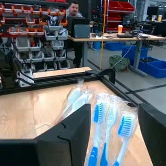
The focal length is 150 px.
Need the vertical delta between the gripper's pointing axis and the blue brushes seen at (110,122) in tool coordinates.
Down by 6.2 cm
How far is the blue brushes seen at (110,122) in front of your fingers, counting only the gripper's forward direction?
7.1 cm
